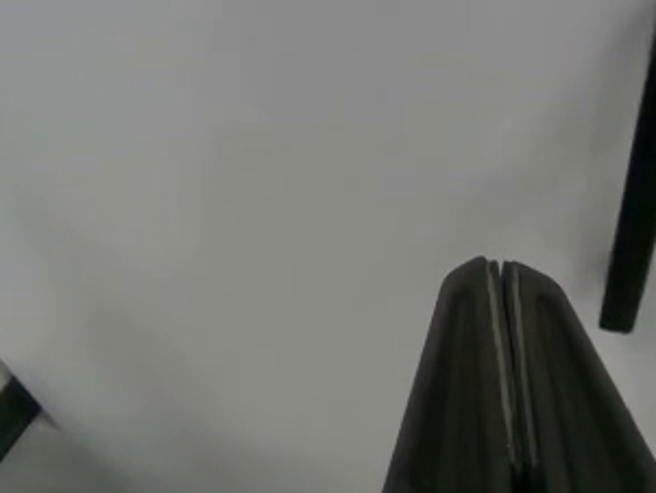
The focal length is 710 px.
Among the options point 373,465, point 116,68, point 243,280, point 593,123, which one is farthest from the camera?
point 373,465

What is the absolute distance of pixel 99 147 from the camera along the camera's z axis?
0.28m

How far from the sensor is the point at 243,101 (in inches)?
9.11

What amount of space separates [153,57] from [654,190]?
15.3cm

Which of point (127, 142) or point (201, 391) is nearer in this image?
point (127, 142)

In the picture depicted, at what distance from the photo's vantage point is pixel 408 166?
22.5 centimetres

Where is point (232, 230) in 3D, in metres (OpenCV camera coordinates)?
(-0.035, -0.006, 0.283)

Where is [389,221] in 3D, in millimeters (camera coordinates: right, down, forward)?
(22, -9, 246)

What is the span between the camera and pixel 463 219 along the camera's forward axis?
23.2 cm

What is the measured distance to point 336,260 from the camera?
0.893 ft

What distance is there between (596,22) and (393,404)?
0.21 metres

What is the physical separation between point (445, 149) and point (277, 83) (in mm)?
53

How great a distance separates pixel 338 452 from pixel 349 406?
0.191 ft

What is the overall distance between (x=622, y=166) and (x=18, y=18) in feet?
0.61

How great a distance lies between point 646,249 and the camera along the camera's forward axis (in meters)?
0.18

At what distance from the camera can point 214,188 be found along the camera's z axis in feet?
0.88

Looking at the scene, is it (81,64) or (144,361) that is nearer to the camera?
(81,64)

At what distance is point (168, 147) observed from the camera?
260 mm

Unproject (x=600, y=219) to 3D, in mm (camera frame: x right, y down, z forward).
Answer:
(83, -9, 207)

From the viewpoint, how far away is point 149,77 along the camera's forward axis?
0.785ft

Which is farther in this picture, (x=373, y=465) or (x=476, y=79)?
(x=373, y=465)

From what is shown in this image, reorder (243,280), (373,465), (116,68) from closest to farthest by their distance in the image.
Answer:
(116,68) → (243,280) → (373,465)

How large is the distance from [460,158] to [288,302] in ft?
0.39
